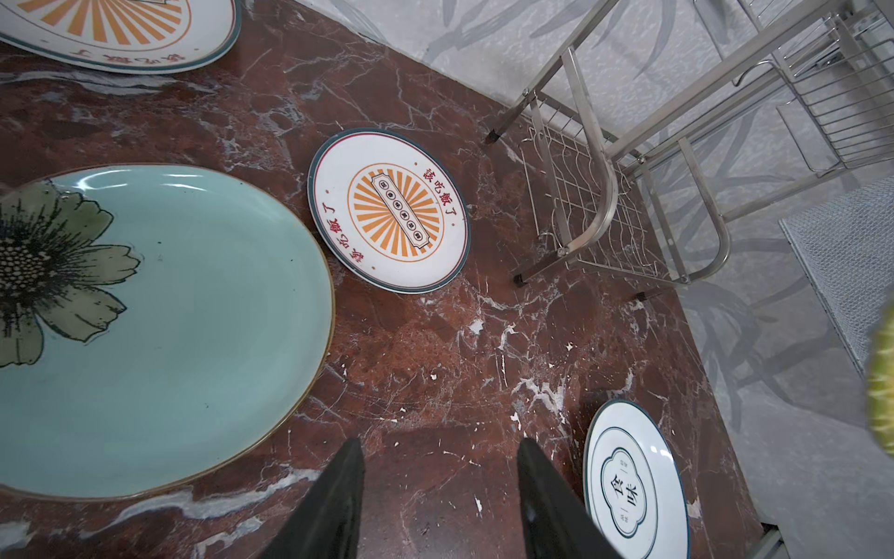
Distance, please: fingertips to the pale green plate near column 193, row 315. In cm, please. 21.3 cm
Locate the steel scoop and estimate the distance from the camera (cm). I can't see the steel scoop here.
